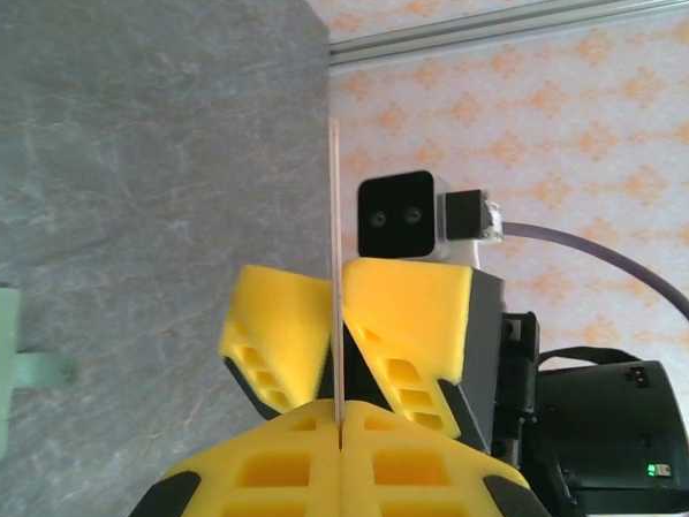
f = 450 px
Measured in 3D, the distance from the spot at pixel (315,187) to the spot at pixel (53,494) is 20.1 in.
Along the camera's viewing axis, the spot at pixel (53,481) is 12.0 in out.
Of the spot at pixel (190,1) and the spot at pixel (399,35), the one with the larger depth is the spot at pixel (399,35).
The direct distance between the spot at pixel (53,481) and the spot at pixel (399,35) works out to 29.9 in.
